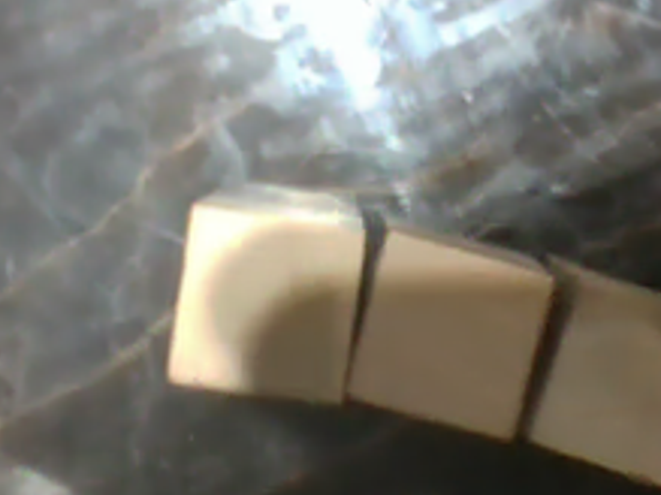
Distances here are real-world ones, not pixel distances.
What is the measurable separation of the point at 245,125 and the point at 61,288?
46 millimetres

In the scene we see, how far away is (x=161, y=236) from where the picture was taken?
0.850 ft

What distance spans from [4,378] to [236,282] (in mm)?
58

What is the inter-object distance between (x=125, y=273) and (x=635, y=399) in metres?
0.097

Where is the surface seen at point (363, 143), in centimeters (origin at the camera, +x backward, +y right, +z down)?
(-25.8, 0.6, -2.0)

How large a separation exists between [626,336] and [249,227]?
67mm

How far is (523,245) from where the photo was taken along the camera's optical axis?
26.0 cm

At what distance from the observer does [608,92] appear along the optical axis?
0.257m

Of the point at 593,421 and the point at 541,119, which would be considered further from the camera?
the point at 541,119

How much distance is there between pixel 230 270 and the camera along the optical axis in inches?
9.02

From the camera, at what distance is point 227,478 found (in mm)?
263

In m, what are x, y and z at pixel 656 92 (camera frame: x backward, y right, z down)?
(-0.257, 0.062, -0.030)

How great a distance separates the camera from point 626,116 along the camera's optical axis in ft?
0.846

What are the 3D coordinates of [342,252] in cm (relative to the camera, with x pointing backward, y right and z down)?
(-22.9, 0.2, 0.1)

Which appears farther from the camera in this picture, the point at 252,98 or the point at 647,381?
the point at 252,98

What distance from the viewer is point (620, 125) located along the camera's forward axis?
258mm

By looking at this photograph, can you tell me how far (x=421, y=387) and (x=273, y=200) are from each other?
49 millimetres

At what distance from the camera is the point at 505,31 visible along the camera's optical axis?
0.256 metres

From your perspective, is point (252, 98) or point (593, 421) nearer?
point (593, 421)

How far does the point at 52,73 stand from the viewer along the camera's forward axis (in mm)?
256

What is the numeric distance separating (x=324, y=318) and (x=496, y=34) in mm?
67
